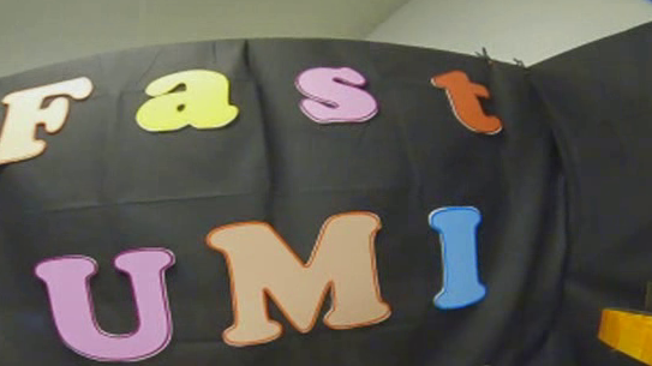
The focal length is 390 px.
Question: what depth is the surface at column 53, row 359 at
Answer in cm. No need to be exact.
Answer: 57 centimeters

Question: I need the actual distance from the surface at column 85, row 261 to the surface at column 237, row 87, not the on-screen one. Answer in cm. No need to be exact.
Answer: 56 centimeters

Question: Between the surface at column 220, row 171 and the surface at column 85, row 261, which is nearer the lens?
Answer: the surface at column 85, row 261

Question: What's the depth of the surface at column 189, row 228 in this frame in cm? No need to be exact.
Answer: 74 centimeters

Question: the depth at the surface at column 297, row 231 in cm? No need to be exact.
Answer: 80 centimeters

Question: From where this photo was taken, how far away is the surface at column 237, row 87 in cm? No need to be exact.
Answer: 87 centimeters

